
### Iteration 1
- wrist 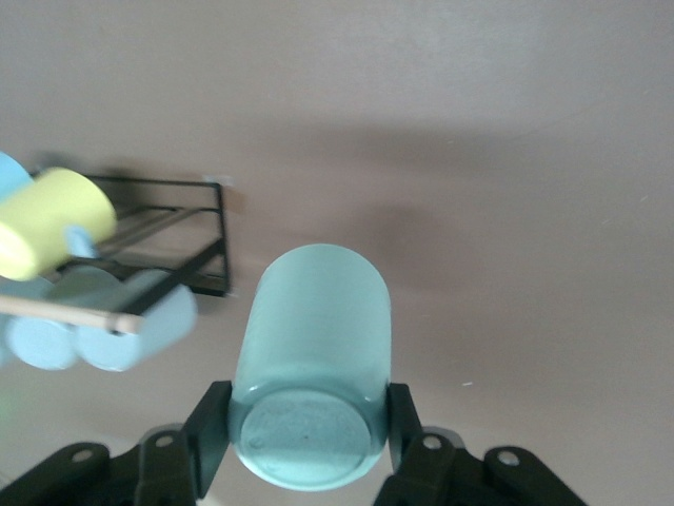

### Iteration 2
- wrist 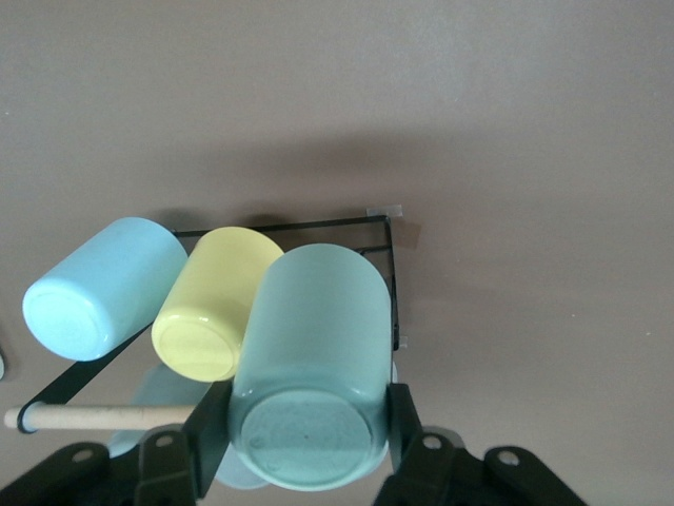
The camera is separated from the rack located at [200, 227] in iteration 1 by 0.449 metres.
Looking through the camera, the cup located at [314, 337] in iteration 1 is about 0.143 metres away.
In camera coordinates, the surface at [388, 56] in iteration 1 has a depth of 0.352 metres.
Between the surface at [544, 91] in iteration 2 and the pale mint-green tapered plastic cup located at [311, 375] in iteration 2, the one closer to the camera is the pale mint-green tapered plastic cup located at [311, 375] in iteration 2.
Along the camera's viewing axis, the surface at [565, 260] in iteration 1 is 0.391 metres out.
